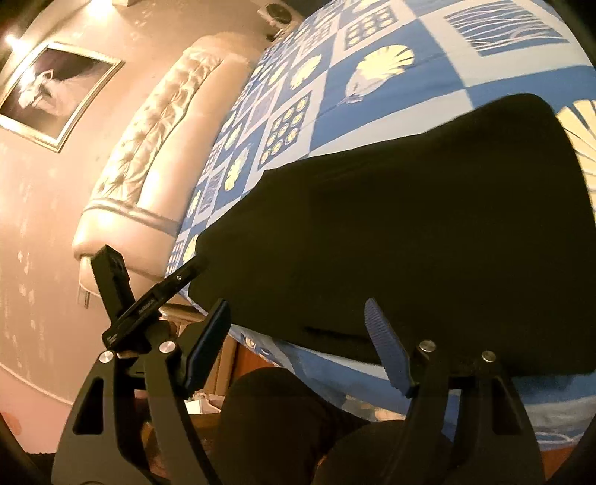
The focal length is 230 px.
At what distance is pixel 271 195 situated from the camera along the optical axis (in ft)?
1.050

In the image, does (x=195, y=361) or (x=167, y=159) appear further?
(x=167, y=159)

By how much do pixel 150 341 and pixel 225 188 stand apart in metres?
0.502

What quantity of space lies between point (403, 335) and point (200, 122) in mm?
1344

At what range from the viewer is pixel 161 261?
36.00 inches

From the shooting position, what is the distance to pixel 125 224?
837mm

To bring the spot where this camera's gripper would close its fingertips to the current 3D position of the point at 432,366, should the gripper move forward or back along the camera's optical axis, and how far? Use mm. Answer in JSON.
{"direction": "back", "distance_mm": 69}

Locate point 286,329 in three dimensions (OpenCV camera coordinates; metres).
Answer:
(-0.012, 0.090, 0.218)

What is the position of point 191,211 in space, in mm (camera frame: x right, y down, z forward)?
(-467, -124, 914)

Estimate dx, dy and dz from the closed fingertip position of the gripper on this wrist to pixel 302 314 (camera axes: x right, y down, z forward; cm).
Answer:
(0.2, 3.3, 7.8)

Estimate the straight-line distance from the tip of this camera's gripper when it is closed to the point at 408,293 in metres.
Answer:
0.072

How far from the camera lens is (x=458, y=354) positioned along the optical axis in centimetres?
9.7

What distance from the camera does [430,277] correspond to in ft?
0.423

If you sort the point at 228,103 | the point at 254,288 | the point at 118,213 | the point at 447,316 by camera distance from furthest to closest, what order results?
the point at 228,103 → the point at 118,213 → the point at 254,288 → the point at 447,316

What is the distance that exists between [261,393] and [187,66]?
5.789 feet

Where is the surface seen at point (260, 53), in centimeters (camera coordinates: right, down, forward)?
(-28.8, -142.2, 129.7)

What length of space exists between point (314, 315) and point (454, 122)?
0.208 m

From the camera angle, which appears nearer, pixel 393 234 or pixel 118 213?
pixel 393 234

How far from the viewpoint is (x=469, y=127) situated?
12.7cm

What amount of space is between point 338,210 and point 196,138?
45.08 inches

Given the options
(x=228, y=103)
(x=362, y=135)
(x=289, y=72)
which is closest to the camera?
(x=362, y=135)

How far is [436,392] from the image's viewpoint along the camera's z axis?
4.9 centimetres

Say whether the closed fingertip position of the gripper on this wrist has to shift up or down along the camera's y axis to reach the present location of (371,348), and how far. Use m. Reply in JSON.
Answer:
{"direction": "down", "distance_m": 0.041}

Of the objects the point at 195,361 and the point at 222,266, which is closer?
the point at 195,361

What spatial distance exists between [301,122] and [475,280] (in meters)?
0.373

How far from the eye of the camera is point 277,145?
424mm

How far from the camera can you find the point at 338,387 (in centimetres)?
16.9
